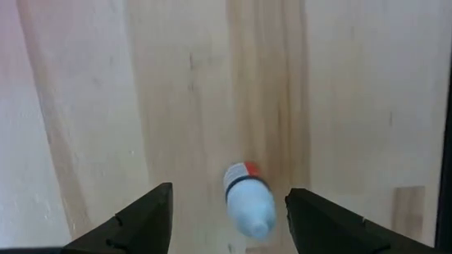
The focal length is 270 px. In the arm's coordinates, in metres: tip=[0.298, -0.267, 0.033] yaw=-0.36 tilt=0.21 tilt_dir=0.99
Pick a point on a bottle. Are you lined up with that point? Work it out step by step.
Bottle: at (251, 209)
Going straight down, the gripper lands at: (233, 195)
Gap right in the image ≈ 0.004 m
Gap up in the image ≈ 0.000 m
Image right, in the arm's axes = (cos(yaw), sin(yaw)) = (cos(-0.36), sin(-0.36)) = (0.936, -0.352)
Image up, in the arm's axes = (-sin(yaw), cos(yaw)) = (0.352, 0.936)
Move = gap right · image right + gap up · image up = 0.004 · (0.936, -0.352) + 0.000 · (0.352, 0.936) = (0.004, -0.001) m
New position = tip + move = (0.298, -0.267) + (0.004, -0.001) = (0.302, -0.268) m
Distance to move = √(0.004² + (-0.001)²) = 0.004 m
Lined up (within 0.02 m)? 0.004 < 0.02, so yes
